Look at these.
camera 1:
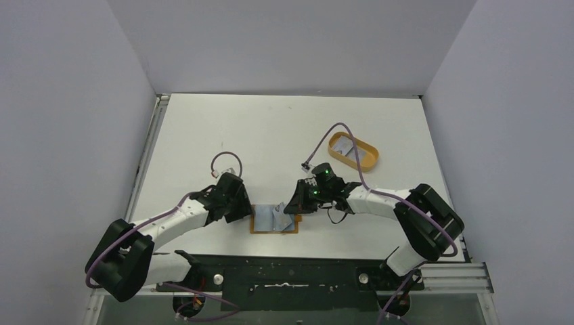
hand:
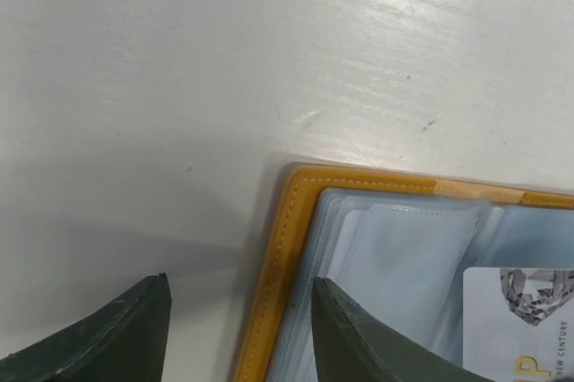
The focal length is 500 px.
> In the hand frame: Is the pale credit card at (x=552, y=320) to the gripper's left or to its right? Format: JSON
{"estimate": "right"}
